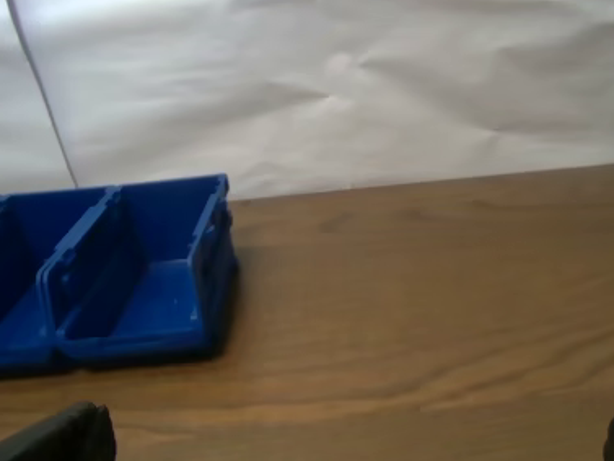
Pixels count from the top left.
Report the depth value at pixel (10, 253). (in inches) 19.1 inches
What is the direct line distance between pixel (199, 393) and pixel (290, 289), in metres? 0.127 metres
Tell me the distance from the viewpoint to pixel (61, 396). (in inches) 14.7 inches
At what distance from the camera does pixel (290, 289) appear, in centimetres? 45.6 centimetres
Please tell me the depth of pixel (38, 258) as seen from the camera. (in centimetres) 51.6 centimetres
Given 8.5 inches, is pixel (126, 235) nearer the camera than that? No
